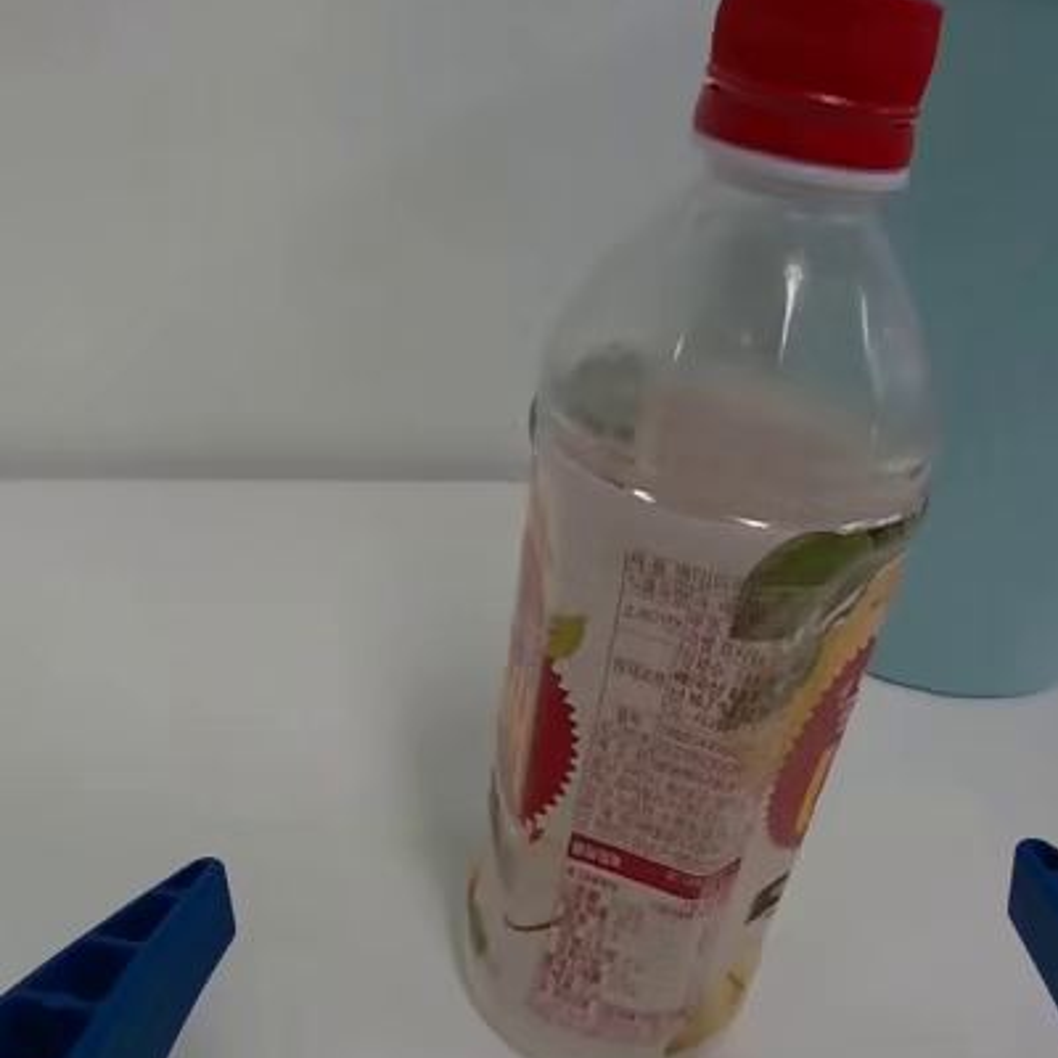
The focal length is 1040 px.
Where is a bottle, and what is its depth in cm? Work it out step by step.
Location: (704, 612)
Endpoints: (528, 503), (906, 552)
Apparent size = √((906 − 528)² + (552 − 503)²) = 381 px
Actual size ≈ 6.2 cm
Depth = focal length × actual size / apparent size = 1040 × 6.2 / 381 = 16.9 cm
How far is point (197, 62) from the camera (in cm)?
33.1
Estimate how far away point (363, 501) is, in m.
0.406
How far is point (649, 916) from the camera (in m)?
0.196
